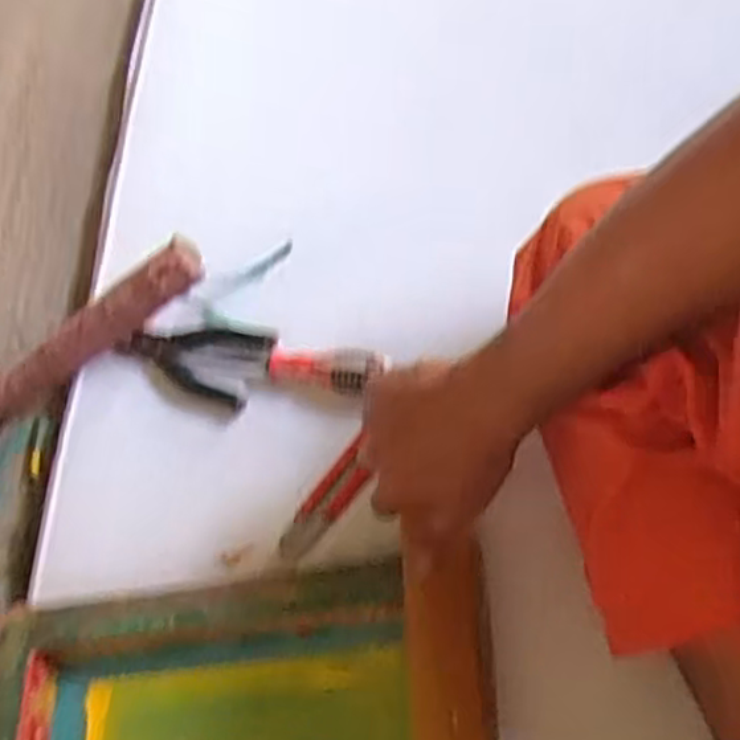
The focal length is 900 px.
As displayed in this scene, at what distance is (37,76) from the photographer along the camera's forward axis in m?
1.05

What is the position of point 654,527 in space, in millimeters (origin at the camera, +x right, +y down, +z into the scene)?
(166, 92, 507)

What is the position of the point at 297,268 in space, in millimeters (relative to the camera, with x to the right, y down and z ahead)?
(-65, -93, 855)

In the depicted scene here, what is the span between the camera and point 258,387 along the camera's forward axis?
0.74 meters

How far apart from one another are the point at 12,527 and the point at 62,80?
538mm

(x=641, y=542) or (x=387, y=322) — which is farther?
(x=387, y=322)

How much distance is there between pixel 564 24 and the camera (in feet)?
2.18

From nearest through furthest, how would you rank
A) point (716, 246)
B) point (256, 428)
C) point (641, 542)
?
point (716, 246) < point (641, 542) < point (256, 428)

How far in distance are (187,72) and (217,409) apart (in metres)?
0.39

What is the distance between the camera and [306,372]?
28.57 inches

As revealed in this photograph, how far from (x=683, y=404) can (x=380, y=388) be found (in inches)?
7.31

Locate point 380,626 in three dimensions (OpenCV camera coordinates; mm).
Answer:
(8, 180, 624)

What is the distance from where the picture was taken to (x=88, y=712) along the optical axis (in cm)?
63.9

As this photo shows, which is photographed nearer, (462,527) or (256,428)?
(462,527)

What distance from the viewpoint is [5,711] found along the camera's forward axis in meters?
0.65

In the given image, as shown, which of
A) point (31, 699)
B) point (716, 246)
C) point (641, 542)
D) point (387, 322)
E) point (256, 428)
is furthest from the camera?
point (387, 322)

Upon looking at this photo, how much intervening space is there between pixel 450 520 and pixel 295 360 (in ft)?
0.70

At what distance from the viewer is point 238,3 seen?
81.2 cm

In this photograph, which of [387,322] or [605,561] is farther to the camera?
[387,322]

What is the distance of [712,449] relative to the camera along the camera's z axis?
18.95 inches

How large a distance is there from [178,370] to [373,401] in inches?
9.89

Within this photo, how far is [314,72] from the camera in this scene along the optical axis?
71.9 centimetres

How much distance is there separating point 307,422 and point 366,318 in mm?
143
